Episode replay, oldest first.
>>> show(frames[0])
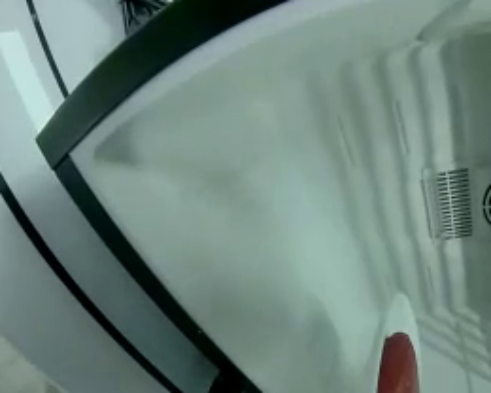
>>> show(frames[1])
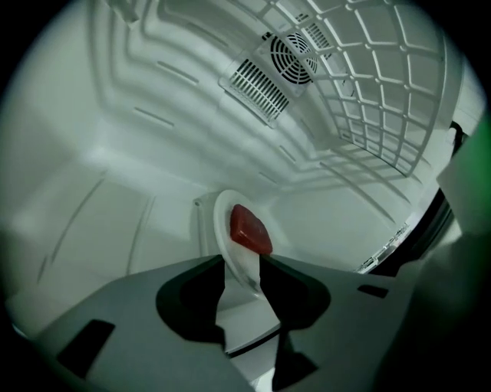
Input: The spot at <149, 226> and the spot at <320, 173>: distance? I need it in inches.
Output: 10.9
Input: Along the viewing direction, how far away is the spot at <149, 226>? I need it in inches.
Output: 3.8
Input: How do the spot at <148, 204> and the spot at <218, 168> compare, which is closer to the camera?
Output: spot at <148, 204>
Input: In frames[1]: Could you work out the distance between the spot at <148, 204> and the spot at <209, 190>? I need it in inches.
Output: 3.9
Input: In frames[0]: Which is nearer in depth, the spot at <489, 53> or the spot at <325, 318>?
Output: spot at <489, 53>
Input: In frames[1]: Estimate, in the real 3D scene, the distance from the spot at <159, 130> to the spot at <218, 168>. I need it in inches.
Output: 3.9
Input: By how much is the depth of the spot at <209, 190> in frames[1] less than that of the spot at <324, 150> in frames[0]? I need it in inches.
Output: 4.6
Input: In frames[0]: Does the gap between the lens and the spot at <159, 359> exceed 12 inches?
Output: No
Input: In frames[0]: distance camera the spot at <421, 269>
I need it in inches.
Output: 12.3
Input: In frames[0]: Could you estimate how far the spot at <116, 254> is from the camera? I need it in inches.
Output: 8.0
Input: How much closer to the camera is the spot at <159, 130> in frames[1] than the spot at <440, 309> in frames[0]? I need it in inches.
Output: 7.9
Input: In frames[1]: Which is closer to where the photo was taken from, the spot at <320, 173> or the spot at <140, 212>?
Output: spot at <140, 212>
